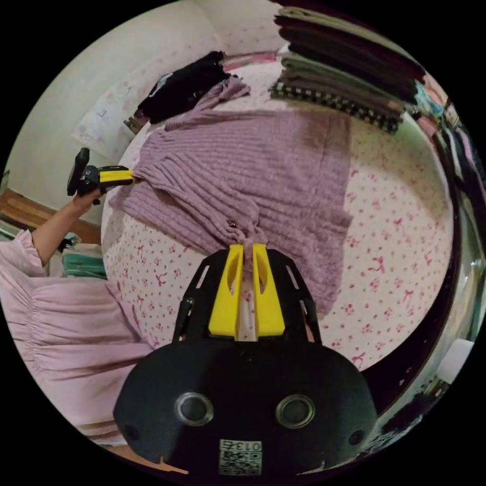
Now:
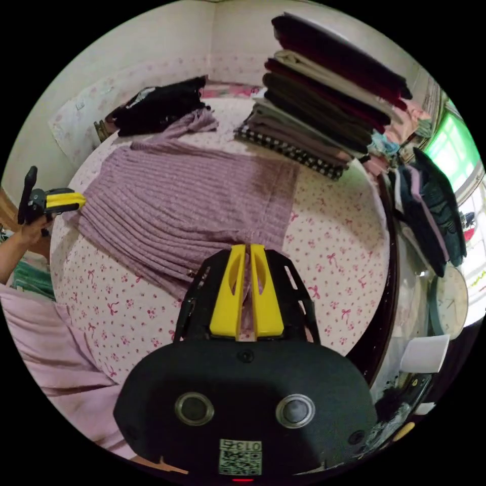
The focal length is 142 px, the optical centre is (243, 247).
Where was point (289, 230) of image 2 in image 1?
[350, 187]
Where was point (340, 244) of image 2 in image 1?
[407, 209]
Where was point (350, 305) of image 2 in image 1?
[414, 285]
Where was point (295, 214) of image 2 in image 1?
[355, 169]
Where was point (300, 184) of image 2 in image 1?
[356, 136]
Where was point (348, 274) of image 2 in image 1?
[415, 246]
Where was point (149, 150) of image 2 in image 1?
[184, 126]
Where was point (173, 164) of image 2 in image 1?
[211, 133]
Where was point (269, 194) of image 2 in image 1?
[322, 147]
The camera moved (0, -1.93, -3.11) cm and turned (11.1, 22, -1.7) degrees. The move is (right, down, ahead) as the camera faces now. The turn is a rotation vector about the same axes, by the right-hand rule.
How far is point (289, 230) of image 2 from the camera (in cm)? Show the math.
Match in image 1: (350, 187)
Lens distortion: too large to triangulate
Depth by eye ≈ 31.5 cm
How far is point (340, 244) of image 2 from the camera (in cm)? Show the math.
Match in image 1: (407, 209)
Lens distortion: too large to triangulate
Depth by eye ≈ 31.8 cm
